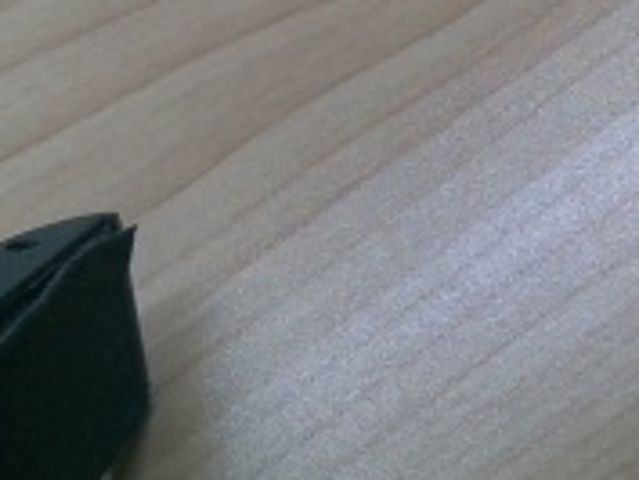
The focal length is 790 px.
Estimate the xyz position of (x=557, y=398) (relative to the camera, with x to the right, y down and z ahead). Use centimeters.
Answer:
(2.9, 2.0, 9.3)

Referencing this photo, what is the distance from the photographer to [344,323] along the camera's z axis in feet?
0.334

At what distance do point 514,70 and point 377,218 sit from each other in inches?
1.20

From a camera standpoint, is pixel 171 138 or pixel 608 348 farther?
pixel 171 138

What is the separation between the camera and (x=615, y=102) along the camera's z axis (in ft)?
0.353

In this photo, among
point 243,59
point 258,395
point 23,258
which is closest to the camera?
point 23,258

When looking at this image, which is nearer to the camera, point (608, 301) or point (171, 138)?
point (608, 301)

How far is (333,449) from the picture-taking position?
9.6cm

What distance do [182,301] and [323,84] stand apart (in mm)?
37

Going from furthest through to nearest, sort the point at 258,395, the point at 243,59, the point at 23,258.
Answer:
the point at 243,59 → the point at 258,395 → the point at 23,258

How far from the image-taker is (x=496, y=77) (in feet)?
0.369

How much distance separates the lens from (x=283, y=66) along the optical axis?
0.119 m

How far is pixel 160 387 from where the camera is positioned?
0.103 metres

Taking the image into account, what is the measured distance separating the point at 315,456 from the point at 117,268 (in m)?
0.032

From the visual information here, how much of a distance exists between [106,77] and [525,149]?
6.2 cm

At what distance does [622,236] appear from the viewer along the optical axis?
100 mm

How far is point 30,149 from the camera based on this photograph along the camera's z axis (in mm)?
120

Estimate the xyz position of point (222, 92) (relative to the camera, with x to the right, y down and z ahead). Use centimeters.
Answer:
(-1.3, -2.1, 11.9)

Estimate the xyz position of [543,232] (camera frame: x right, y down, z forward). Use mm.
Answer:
(30, -1, 102)

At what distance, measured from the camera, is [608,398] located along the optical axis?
9.2 centimetres

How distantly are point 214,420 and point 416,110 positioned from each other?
1.98 inches
